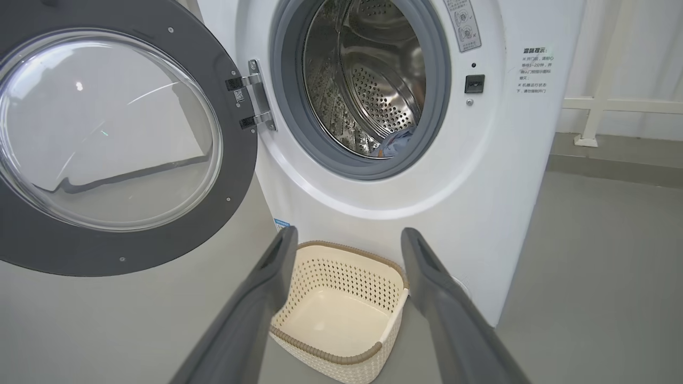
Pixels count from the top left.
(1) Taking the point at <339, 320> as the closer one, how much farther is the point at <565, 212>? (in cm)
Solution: about 15.6 cm
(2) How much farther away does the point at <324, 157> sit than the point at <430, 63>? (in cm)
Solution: about 18.9 cm
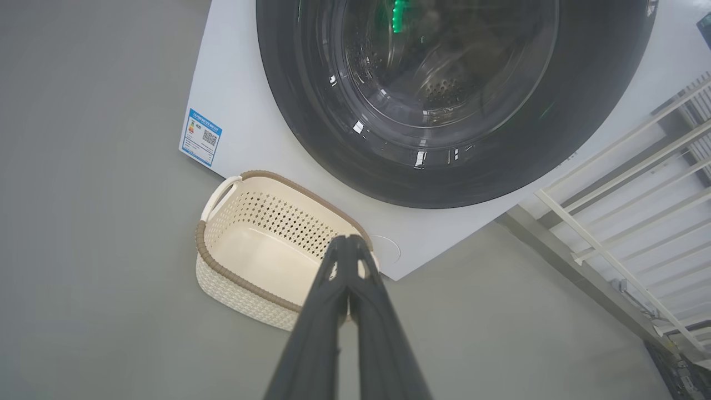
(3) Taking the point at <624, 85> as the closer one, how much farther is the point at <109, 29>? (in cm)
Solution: about 32.0 cm
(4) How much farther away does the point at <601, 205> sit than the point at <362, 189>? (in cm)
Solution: about 78.6 cm
